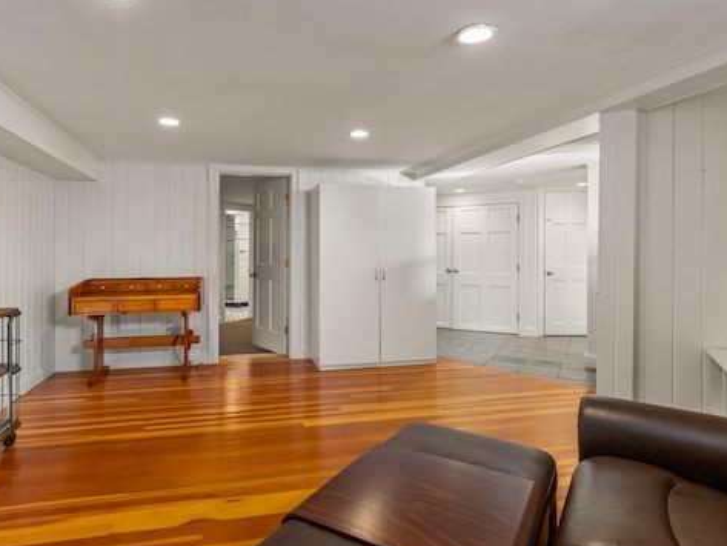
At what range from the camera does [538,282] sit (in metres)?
6.58

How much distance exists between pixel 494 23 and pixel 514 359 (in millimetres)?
3936

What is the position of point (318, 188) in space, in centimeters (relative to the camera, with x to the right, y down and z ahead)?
(-47, -86, 447)

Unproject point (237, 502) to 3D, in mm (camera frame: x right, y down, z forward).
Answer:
(-590, 1062, 1994)

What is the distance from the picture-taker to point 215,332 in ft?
14.8

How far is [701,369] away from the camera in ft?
9.33

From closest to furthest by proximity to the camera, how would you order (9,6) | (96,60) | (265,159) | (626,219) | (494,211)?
(9,6) → (96,60) → (626,219) → (265,159) → (494,211)

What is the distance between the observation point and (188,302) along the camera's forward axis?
3.88 m

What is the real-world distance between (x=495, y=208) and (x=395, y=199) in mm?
2723

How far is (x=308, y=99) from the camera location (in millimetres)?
2757

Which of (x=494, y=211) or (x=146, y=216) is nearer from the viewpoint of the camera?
(x=146, y=216)

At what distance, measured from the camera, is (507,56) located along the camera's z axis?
2.25m

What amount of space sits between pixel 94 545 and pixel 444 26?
2557 millimetres

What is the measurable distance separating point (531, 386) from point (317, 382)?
1881 millimetres

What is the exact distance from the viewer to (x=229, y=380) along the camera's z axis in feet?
13.0

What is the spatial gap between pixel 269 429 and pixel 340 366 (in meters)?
1.69

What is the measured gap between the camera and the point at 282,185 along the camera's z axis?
5.01 m

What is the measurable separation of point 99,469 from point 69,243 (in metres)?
2.77

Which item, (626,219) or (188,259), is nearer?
(626,219)

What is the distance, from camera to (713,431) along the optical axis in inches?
59.8

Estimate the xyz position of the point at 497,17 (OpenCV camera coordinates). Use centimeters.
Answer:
(54, -105, 187)

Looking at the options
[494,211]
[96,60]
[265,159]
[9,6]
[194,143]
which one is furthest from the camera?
[494,211]

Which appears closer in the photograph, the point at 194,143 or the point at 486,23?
the point at 486,23
